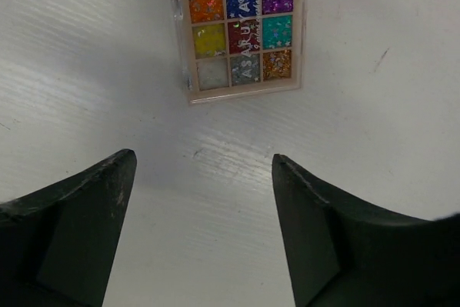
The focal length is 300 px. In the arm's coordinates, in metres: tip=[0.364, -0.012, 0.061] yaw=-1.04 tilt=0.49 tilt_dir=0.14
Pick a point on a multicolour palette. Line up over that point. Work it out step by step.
Multicolour palette: pixel (238, 31)
Spot straight below the gripper: (189, 120)
Offset right in the image ≈ 0.028 m
Offset up in the image ≈ 0.055 m
Image right, in the arm's axes = (cos(yaw), sin(yaw)) = (cos(-1.04), sin(-1.04)) = (0.506, -0.862)
Image up, in the arm's axes = (-sin(yaw), cos(yaw)) = (0.862, 0.506)
Move = offset right * image right + offset up * image up = 0.028 * (0.506, -0.862) + 0.055 * (0.862, 0.506) = (0.062, 0.004) m
New position = tip + move = (0.364, -0.012) + (0.062, 0.004) = (0.426, -0.008) m
Length of the move = sqrt(0.062^2 + 0.004^2) = 0.062 m
Lined up to begin with (within 0.02 m)? 0.062 >= 0.02, so no
